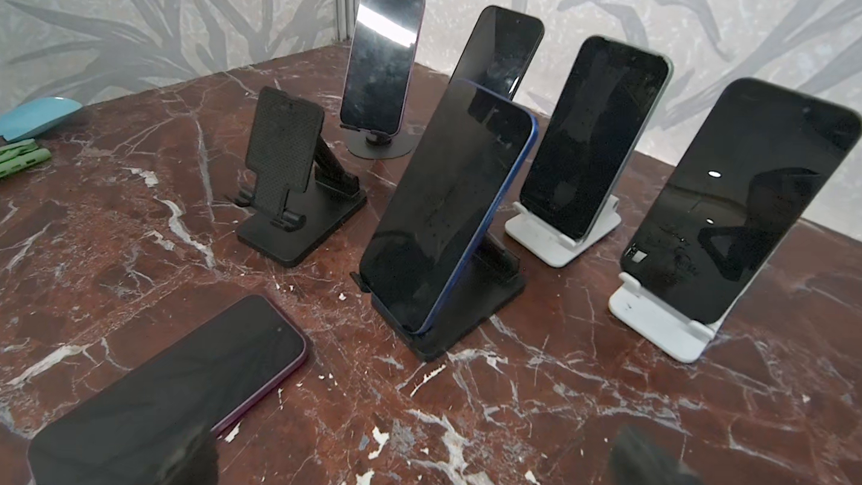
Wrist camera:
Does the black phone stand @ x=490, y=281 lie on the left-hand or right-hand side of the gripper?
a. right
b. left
a
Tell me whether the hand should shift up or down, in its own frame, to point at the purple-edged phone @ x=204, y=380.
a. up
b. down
b
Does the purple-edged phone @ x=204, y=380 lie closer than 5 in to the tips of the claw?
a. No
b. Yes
a
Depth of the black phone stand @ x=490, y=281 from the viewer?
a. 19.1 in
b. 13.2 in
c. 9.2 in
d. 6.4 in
b
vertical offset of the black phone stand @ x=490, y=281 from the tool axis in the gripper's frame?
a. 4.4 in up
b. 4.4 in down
b
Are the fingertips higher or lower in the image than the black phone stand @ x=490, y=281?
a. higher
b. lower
b
